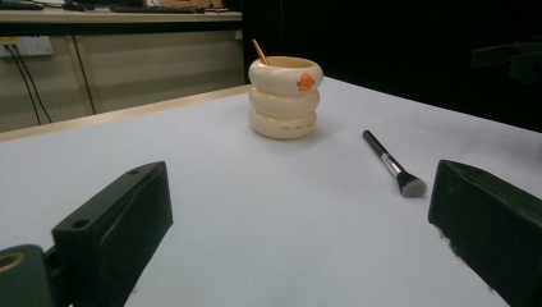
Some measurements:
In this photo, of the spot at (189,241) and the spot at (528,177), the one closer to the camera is the spot at (189,241).
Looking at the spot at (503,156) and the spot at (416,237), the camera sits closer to the spot at (416,237).
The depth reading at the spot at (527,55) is twenty-eight centimetres.
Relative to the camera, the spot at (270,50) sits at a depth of one hundred fifty-three centimetres.
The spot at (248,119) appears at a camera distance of forty-one centimetres.
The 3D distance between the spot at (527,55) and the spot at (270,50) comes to one hundred thirty-six centimetres.
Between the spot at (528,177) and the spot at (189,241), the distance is forty centimetres.
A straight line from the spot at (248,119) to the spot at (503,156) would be thirty-six centimetres long.
